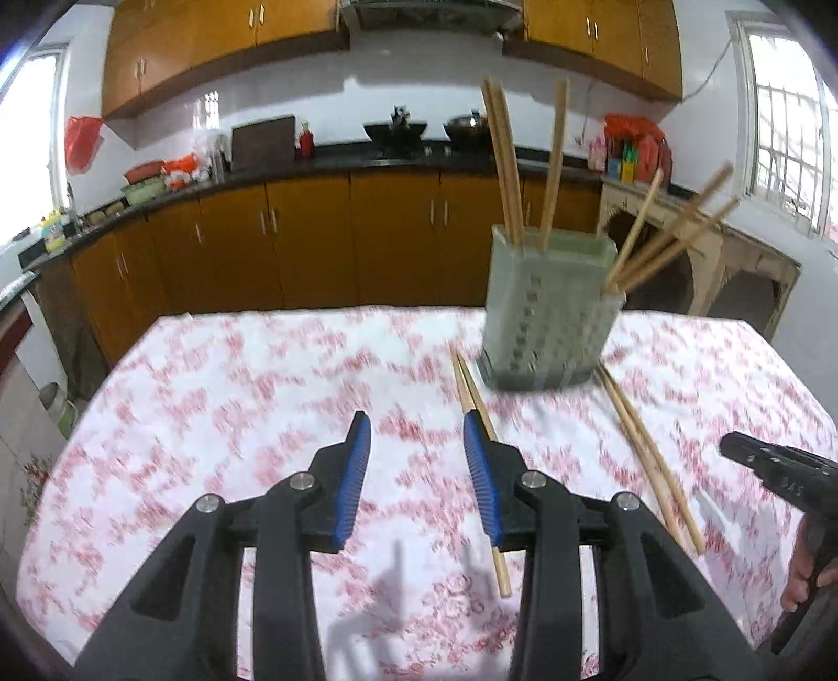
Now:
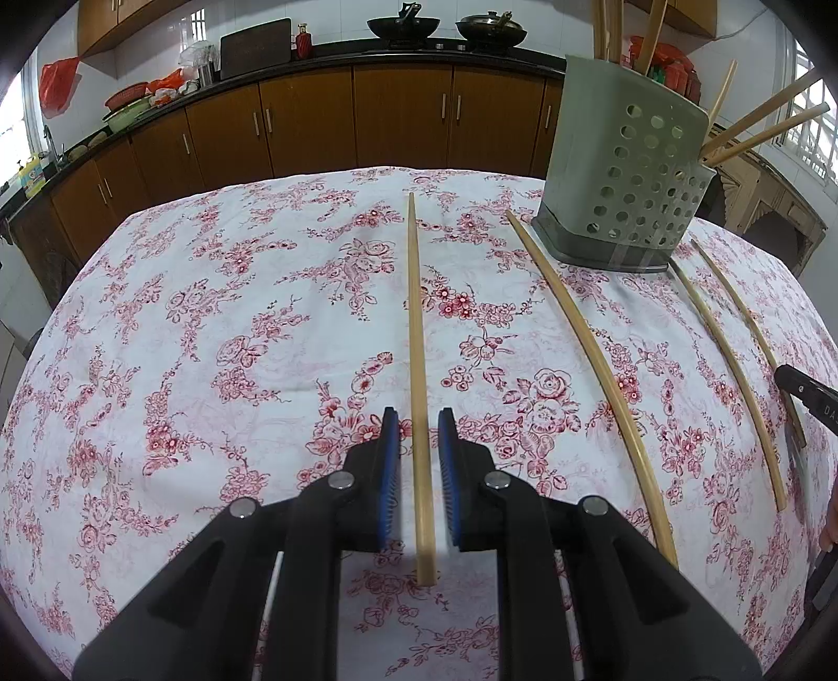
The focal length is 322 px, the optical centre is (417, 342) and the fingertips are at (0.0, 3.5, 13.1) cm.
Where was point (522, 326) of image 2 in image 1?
[452, 444]
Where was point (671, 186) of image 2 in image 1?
[578, 324]
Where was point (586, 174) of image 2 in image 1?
[503, 330]
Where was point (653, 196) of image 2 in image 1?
[561, 336]
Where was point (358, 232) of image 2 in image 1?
[347, 375]
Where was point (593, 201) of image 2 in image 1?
[511, 348]
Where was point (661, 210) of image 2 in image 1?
[571, 343]
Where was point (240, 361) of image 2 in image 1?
[272, 463]
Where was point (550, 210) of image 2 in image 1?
[486, 352]
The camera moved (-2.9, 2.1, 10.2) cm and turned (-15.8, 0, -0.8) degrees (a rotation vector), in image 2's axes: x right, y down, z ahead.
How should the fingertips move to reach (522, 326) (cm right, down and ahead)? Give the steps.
Match in image 1: (452, 444)
Lens distortion: small
With the camera's turn undone = (452, 444) rotated by (15.8, 0, 0.8) degrees = (450, 352)
Parallax in x = 450 − 522 = -72 px
Pixels from centre = 450 − 417 = 33 px
Depth = (focal length × move right − pixels from centre × move ahead) / parallax = (322 × (-2.9) − 33 × 10.2) / (-72) = (-933.8 − 336.6) / (-72) = -1270.4 / (-72) = 17.6 cm
Right of the camera ≈ 5.9 cm
Down from the camera ≈ -0.9 cm
From the fingertips = (right, down, depth) − fingertips = (5.9, -0.9, 17.6) − (0.0, 3.5, 13.1) = (5.9, -4.4, 4.5) cm
Between the fingers? no
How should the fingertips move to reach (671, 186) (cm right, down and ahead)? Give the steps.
Match in image 1: (578, 324)
Lens distortion: too large to triangulate
Depth by eye ≈ 14.9 cm
Right of the camera ≈ 17.4 cm
Down from the camera ≈ -10.6 cm
From the fingertips = (right, down, depth) − fingertips = (17.4, -10.6, 14.9) − (0.0, 3.5, 13.1) = (17.4, -14.1, 1.8) cm
Between the fingers? no
